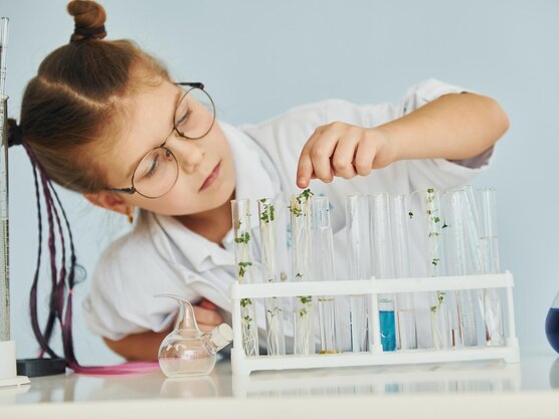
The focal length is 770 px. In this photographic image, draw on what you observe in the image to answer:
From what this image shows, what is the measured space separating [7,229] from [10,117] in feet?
1.92

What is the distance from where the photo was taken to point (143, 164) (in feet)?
4.32

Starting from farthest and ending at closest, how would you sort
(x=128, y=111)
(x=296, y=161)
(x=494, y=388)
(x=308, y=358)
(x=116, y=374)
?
(x=296, y=161) → (x=128, y=111) → (x=116, y=374) → (x=308, y=358) → (x=494, y=388)

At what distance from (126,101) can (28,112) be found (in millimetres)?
195

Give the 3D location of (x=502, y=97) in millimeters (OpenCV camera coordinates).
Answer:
(498, -249, 1736)

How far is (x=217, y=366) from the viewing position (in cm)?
109

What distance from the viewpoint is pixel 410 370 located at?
85 cm

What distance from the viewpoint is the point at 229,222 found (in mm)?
1549

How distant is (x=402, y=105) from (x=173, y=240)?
0.52 metres

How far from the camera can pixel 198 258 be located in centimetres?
146

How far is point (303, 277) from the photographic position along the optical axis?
3.00 ft

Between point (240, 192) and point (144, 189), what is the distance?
0.20m

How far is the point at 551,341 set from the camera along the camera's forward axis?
99 cm

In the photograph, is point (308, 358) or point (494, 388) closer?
point (494, 388)

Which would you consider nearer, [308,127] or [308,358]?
[308,358]

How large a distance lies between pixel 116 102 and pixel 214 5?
593mm

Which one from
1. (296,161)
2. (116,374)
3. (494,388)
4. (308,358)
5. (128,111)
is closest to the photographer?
(494,388)

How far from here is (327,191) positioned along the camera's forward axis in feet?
4.82

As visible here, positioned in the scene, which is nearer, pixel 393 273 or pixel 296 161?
pixel 393 273

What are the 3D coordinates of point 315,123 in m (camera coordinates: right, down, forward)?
(0.07, -0.18, 1.57)

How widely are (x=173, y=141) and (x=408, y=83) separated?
689mm

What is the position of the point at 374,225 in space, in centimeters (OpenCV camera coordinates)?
(11, 2, 92)

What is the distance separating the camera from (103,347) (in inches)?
72.8
